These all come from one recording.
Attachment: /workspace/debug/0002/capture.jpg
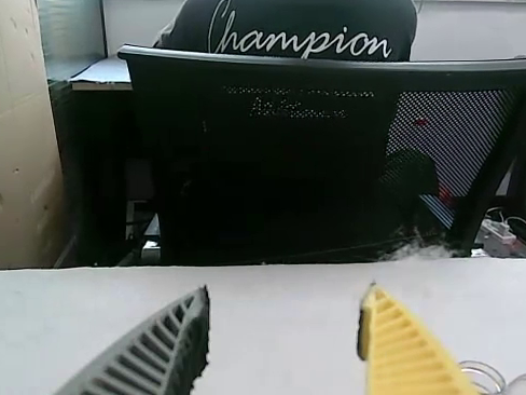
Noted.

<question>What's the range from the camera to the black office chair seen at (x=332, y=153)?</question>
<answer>Approximately 55.9 centimeters</answer>
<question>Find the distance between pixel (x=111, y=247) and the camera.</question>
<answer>Approximately 177.2 centimeters</answer>
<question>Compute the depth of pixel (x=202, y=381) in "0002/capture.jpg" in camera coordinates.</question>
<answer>Approximately 32.6 centimeters</answer>
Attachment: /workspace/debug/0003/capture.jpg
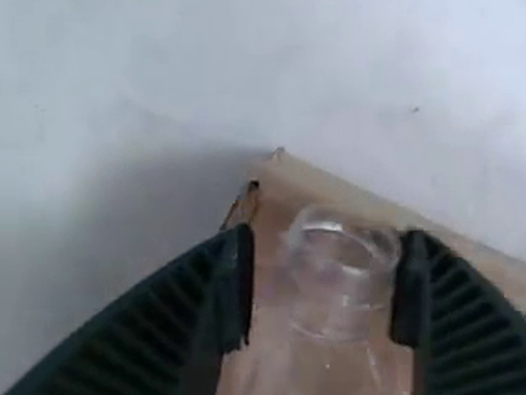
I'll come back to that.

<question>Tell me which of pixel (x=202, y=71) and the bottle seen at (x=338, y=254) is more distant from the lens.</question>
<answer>Pixel (x=202, y=71)</answer>
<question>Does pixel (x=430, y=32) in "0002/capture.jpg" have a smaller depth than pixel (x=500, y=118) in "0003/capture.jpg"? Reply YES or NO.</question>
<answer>NO</answer>
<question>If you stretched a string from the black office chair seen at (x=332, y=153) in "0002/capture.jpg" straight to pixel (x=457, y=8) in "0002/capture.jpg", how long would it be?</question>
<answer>Approximately 168.8 centimeters</answer>
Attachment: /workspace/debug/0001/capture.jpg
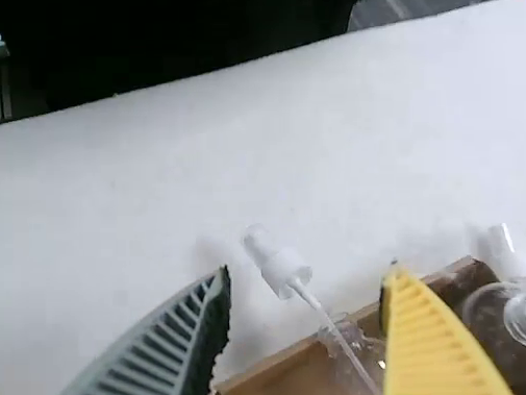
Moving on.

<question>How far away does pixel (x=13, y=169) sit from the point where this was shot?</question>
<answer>Approximately 34.4 centimeters</answer>
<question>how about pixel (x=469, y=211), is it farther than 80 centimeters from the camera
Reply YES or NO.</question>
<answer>NO</answer>
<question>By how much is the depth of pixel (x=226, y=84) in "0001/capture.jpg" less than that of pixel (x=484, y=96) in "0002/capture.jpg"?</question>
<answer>13.5 centimeters</answer>
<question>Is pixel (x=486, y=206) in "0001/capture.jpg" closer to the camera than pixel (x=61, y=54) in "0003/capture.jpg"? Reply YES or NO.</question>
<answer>NO</answer>
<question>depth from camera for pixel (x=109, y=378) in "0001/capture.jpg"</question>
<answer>Approximately 8.7 centimeters</answer>
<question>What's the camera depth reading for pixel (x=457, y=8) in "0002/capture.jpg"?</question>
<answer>Approximately 193.9 centimeters</answer>
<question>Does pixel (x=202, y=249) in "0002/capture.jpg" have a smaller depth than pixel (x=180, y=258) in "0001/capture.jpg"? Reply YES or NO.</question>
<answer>NO</answer>
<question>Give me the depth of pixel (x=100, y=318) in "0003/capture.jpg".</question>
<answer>Approximately 11.2 centimeters</answer>
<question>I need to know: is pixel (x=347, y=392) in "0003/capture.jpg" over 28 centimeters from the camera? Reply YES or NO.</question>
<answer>NO</answer>
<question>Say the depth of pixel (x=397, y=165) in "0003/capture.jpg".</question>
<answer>Approximately 17.1 centimeters</answer>
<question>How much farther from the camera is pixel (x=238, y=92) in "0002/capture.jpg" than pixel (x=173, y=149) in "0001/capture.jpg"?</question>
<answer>13.9 centimeters</answer>
